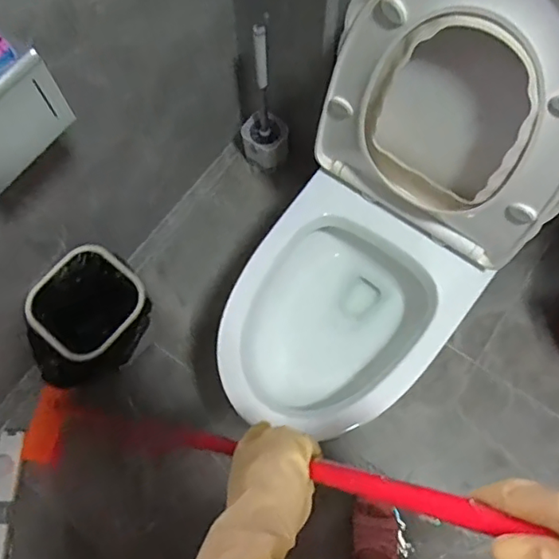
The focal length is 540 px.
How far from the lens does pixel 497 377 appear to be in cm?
125.6

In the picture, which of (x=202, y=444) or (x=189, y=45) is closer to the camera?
(x=189, y=45)

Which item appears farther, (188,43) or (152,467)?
(152,467)

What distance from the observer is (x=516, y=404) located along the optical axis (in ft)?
4.090

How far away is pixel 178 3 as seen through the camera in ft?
3.306

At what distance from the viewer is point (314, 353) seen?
3.666ft

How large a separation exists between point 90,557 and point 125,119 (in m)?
0.899

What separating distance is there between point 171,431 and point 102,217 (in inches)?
19.79

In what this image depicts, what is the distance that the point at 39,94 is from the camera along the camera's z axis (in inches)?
25.84

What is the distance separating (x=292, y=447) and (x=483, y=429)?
82.5 centimetres

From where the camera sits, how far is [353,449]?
121.8 centimetres

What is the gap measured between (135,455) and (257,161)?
770 millimetres

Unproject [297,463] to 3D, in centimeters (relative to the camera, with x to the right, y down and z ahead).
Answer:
(1.7, 17.1, 50.5)

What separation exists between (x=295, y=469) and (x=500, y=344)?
885 mm

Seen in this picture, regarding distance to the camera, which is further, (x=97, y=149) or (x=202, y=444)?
(x=202, y=444)

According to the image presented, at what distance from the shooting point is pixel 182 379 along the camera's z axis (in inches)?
49.66

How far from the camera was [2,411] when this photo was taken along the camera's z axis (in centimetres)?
125.5

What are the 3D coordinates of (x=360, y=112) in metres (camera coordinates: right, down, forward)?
(0.121, -0.251, 0.816)

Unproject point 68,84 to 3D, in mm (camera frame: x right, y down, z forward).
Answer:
(-341, -315, 880)

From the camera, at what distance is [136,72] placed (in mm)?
1015

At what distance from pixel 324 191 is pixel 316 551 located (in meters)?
0.718
